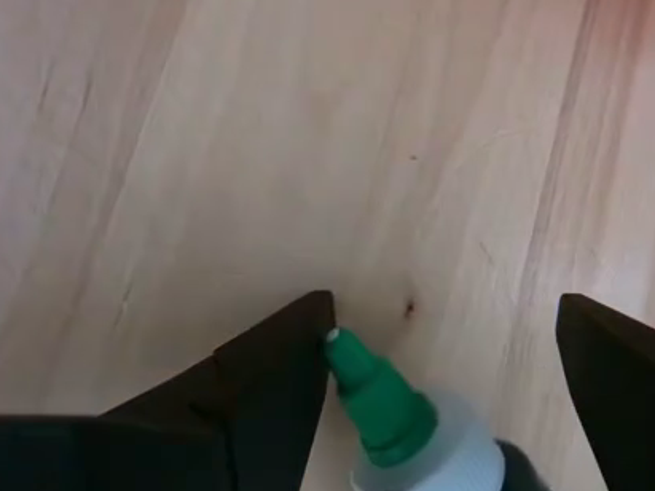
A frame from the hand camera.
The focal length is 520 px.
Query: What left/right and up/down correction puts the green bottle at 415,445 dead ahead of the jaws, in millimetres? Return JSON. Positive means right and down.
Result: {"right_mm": -6, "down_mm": 19}
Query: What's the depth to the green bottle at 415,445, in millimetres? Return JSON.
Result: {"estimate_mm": 100}
